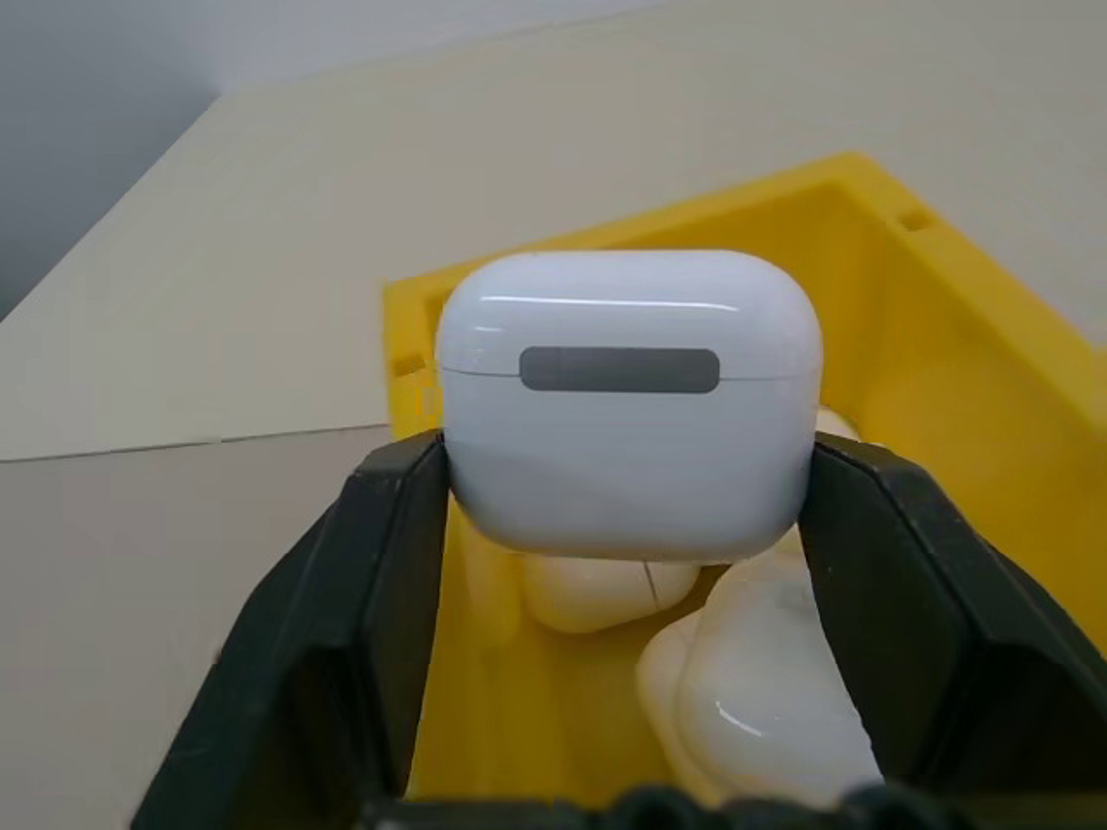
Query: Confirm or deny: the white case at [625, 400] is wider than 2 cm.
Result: Yes
